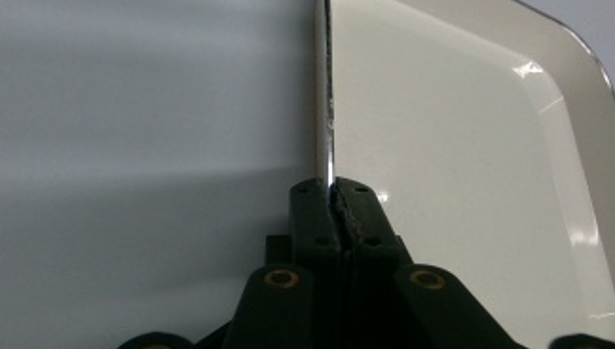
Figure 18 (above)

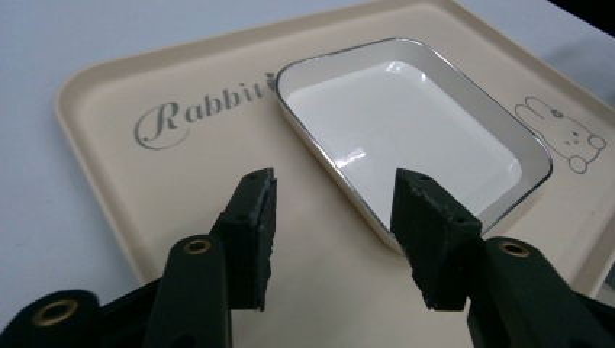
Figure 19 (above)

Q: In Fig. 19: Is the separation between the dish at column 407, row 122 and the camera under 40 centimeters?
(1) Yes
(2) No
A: (1) Yes
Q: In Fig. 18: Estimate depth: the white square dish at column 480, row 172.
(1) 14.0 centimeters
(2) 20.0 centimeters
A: (2) 20.0 centimeters
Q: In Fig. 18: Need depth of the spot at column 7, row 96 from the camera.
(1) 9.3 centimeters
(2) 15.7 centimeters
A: (1) 9.3 centimeters
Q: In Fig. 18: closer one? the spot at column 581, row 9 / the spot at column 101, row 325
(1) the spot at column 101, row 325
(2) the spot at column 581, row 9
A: (1) the spot at column 101, row 325
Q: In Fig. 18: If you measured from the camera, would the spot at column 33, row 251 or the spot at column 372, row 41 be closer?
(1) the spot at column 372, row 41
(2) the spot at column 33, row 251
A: (2) the spot at column 33, row 251
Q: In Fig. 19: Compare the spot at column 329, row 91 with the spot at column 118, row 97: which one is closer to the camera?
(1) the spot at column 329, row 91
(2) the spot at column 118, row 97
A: (2) the spot at column 118, row 97
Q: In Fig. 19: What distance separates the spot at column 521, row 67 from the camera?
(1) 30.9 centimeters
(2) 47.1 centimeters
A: (1) 30.9 centimeters
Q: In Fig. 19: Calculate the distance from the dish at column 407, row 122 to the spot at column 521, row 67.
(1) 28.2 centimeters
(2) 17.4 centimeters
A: (2) 17.4 centimeters
